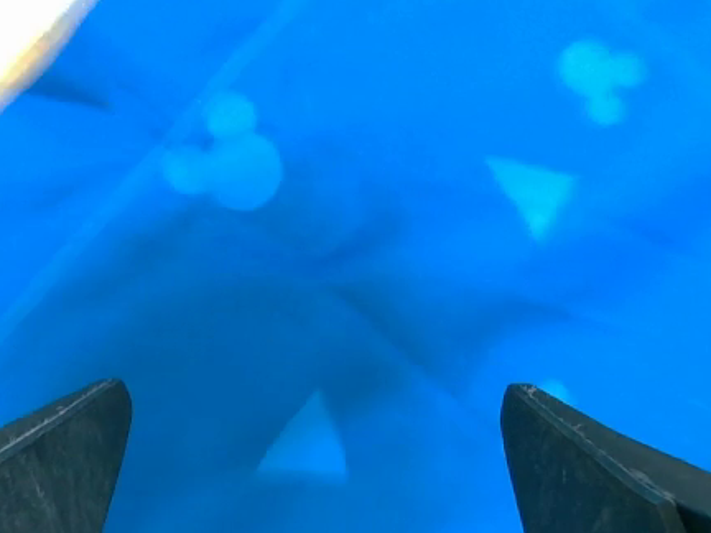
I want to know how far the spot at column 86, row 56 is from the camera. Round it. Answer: From the look of it, the spot at column 86, row 56 is 0.19 m from the camera.
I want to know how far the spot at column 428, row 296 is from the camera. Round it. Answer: From the look of it, the spot at column 428, row 296 is 0.22 m from the camera.
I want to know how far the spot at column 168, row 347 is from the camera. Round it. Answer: From the look of it, the spot at column 168, row 347 is 0.19 m from the camera.
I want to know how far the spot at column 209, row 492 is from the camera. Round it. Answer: From the look of it, the spot at column 209, row 492 is 0.19 m from the camera.
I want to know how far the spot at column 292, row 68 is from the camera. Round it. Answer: From the look of it, the spot at column 292, row 68 is 0.21 m from the camera.
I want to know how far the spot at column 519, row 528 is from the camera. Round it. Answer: From the look of it, the spot at column 519, row 528 is 0.23 m from the camera.
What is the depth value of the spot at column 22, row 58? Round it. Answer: The spot at column 22, row 58 sits 0.18 m from the camera.
